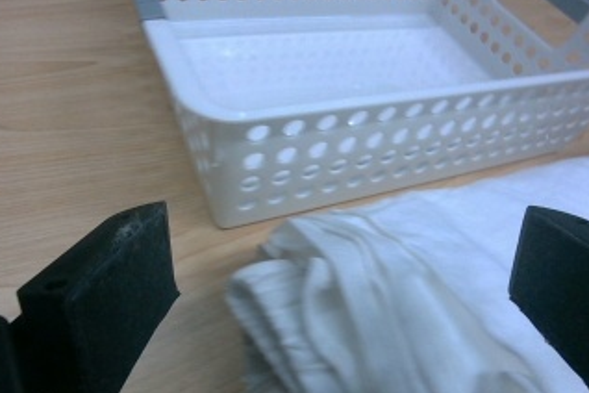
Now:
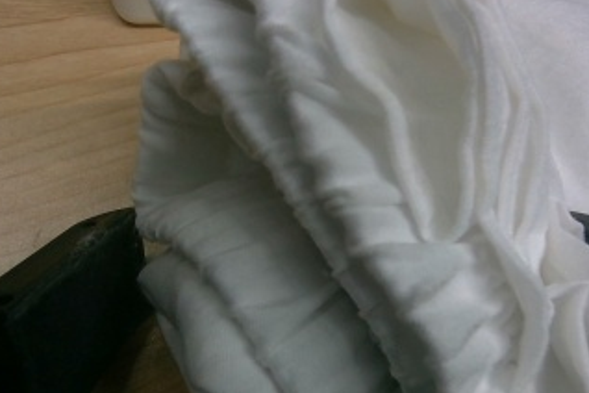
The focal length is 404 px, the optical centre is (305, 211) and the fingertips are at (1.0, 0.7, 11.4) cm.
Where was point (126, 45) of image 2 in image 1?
[221, 244]
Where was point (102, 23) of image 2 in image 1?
[207, 230]
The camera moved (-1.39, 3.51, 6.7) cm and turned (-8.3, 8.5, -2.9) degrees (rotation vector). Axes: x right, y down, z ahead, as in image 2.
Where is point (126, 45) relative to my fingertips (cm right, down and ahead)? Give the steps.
Match in image 1: (221, 244)
Lens distortion: small
Without the rotation = (221, 244) rotated by (8.3, -8.5, 2.9) degrees = (156, 179)
Parallax in y = 179 - 45 = 134 px
Pixels from centre = 179 - 211 = -32 px
Depth = (focal length * move down - pixels from centre * move ahead) / parallax = (404 * 3.51 - (-32) * 6.7) / 134 = (1418.04 - (-214.4)) / 134 = 1632.44 / 134 = 12.2 cm
Right of the camera = (x - centre x) * depth / focal length = (126 - 305) * 12.2 / 404 = -5.4 cm
Down from the camera = (y - centre y) * depth / focal length = (45 - 211) * 12.2 / 404 = -5.0 cm
Offset = (right, down, depth) - fingertips = (-5.4, -5.0, 12.2) - (1.0, 0.7, 11.4) = (-6.4, -5.7, 0.8) cm
Would closing now pinch that exact spot? no
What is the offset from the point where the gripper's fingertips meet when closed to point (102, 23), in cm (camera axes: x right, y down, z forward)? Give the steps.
Match in image 1: (207, 230)
Lens distortion: small
Without the rotation = (207, 230) rotated by (8.3, -8.5, 2.9) degrees = (141, 164)
Parallax in y = 164 - 23 = 141 px
Pixels from centre = 164 - 211 = -47 px
Depth = (focal length * move down - pixels from centre * move ahead) / parallax = (404 * 3.51 - (-47) * 6.7) / 141 = (1418.04 - (-314.9)) / 141 = 1732.94 / 141 = 12.3 cm
Right of the camera = (x - centre x) * depth / focal length = (102 - 305) * 12.3 / 404 = -6.2 cm
Down from the camera = (y - centre y) * depth / focal length = (23 - 211) * 12.3 / 404 = -5.7 cm
Offset = (right, down, depth) - fingertips = (-6.2, -5.7, 12.3) - (1.0, 0.7, 11.4) = (-7.2, -6.4, 0.9) cm
Would closing now pinch that exact spot? no
